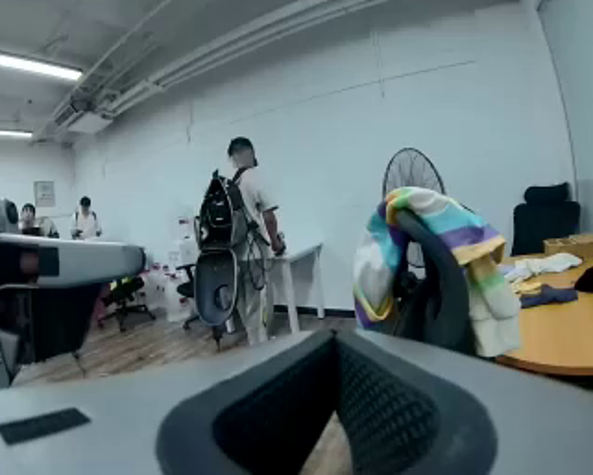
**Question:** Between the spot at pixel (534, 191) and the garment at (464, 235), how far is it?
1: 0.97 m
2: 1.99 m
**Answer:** 2

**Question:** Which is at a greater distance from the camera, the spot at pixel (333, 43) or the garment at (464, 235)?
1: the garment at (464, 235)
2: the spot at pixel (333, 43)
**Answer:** 2

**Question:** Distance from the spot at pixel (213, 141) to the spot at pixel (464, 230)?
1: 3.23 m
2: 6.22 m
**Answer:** 1

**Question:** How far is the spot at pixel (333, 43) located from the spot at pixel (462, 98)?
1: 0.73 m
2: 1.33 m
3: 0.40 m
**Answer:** 2

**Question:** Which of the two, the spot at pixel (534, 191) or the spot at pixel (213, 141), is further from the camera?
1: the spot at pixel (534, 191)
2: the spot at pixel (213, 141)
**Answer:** 2

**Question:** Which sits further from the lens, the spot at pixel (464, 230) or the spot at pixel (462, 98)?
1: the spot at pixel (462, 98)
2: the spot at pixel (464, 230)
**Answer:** 1

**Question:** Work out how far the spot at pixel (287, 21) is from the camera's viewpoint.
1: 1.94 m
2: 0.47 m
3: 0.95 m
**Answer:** 1

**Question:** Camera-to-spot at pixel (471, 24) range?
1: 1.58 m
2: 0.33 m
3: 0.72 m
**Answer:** 1

